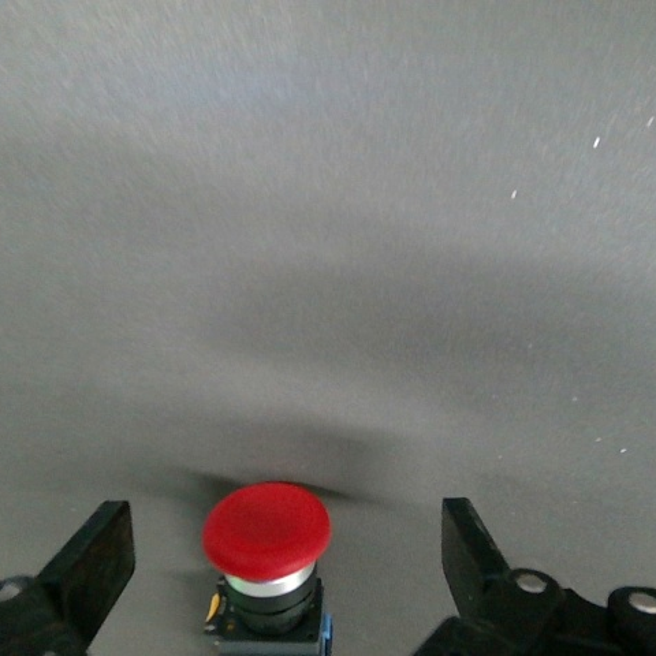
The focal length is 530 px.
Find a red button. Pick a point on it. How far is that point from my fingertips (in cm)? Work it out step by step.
Where the fingertips would meet: pixel (289, 534), depth ≈ 16.4 cm
Red button: pixel (268, 529), depth ≈ 15.9 cm
Forward = object depth - fingertip depth = 15.9 - 16.4 = -0.5 cm
Right of the fingertips ≈ -0.6 cm
Down from the fingertips ≈ -0.3 cm
Total distance = √(forward² + right² + down²) = √((-0.5)² + (-0.6)² + (-0.3)²) = 0.8 cm
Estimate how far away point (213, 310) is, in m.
0.16
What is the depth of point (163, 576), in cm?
19.4
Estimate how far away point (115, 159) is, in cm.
15.1
